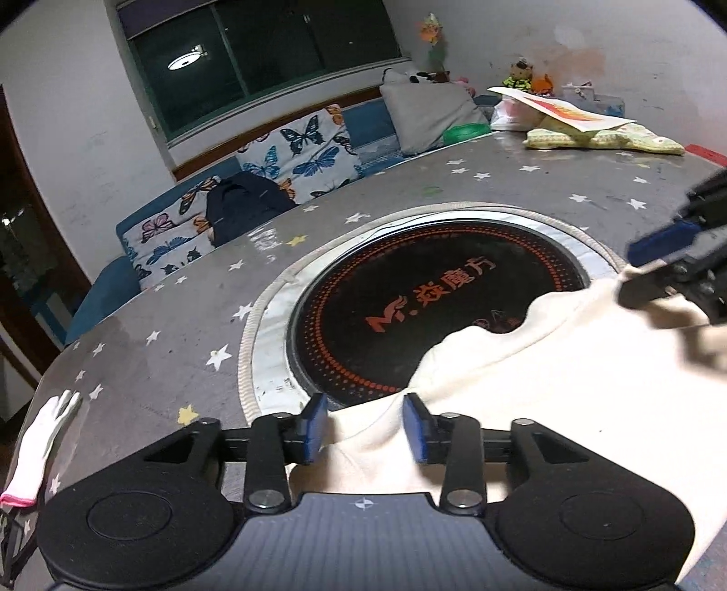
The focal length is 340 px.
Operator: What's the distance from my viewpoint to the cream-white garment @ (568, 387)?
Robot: Approximately 0.133 meters
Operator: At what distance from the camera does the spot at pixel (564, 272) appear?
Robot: Approximately 0.226 meters
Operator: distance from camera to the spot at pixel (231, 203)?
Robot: Approximately 1.331 meters
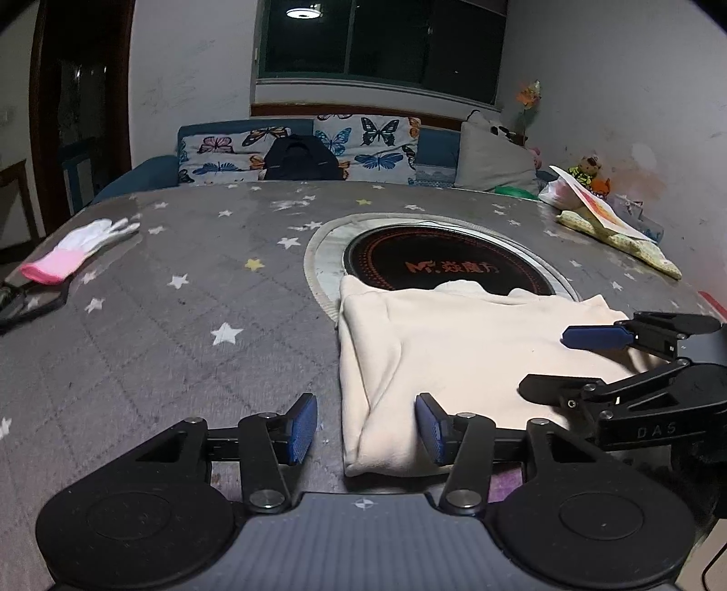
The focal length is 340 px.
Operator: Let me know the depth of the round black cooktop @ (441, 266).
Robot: Approximately 0.357 meters
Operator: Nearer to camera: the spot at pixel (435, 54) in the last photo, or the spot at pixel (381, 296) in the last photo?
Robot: The spot at pixel (381, 296) in the last photo
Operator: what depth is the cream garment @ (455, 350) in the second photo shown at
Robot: Approximately 0.205 meters
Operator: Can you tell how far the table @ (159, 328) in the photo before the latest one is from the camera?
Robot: Approximately 0.347 meters
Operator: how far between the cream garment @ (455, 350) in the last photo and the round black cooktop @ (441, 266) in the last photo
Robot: Approximately 0.172 meters
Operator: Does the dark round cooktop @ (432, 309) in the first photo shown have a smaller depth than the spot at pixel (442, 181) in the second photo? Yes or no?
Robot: Yes
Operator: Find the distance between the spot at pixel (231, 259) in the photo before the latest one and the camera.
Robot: Approximately 0.427 meters
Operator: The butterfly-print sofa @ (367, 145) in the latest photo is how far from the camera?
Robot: Approximately 1.668 meters
